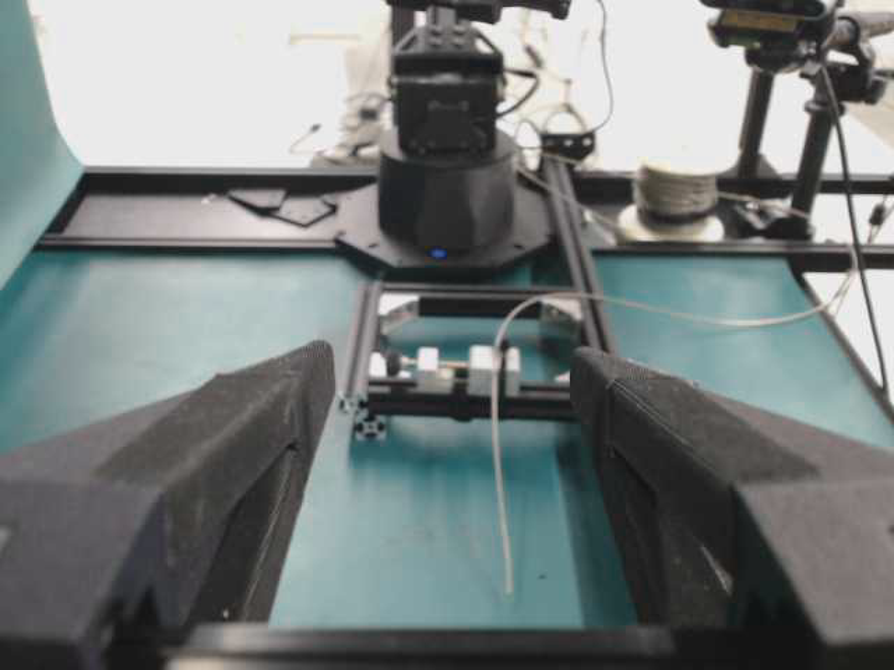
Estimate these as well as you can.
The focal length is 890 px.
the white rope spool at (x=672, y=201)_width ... 7.4 cm
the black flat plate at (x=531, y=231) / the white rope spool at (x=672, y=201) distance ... 13.2 cm
